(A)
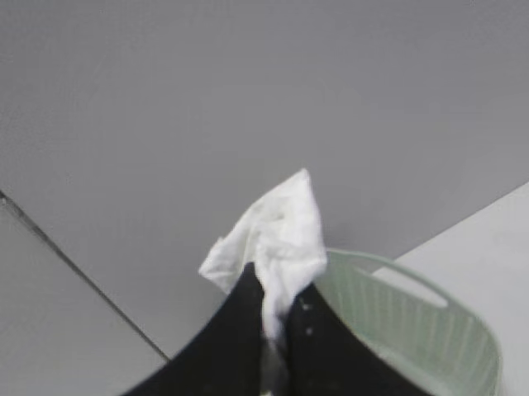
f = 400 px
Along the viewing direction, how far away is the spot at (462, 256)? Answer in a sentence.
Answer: The distance from the camera to the spot at (462, 256) is 0.349 m.
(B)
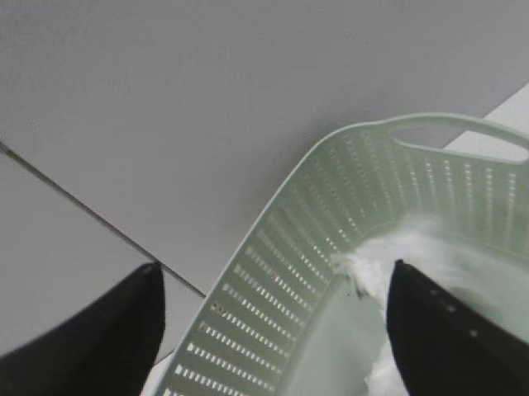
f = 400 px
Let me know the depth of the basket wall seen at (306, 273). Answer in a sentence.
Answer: The z-distance from the camera to the basket wall seen at (306, 273) is 0.273 m.
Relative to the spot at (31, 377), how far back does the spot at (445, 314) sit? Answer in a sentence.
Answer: How much farther the spot at (445, 314) is than the spot at (31, 377) from the camera: 0.022 m.
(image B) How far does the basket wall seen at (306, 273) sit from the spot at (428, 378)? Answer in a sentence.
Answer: The segment joining the spot at (428, 378) and the basket wall seen at (306, 273) has a length of 0.182 m.
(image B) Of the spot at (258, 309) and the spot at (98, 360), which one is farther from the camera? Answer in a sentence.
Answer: Of the spot at (98, 360) and the spot at (258, 309), the camera is farther from the spot at (258, 309).
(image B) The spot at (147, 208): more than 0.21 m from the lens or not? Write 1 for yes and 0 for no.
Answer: 1
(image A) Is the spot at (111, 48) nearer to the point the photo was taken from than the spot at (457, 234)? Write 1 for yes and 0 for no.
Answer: 1
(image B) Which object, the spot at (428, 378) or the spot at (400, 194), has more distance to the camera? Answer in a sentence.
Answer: Between the spot at (428, 378) and the spot at (400, 194), the object deeper in the scene is the spot at (400, 194).
